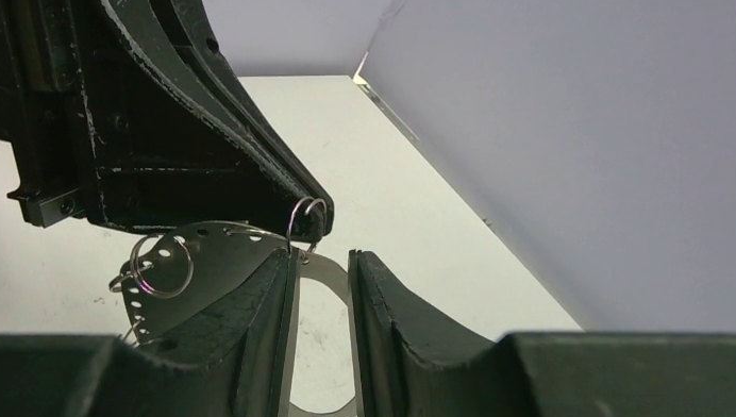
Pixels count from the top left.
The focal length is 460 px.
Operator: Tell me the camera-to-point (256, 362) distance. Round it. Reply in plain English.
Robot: Maybe 3 inches.
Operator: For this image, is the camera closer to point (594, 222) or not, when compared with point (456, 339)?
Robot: No
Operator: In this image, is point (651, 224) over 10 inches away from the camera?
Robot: Yes
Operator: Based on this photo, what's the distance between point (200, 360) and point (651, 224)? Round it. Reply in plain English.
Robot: Approximately 29 inches.
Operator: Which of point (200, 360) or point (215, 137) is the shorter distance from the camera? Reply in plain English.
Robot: Point (200, 360), I think.
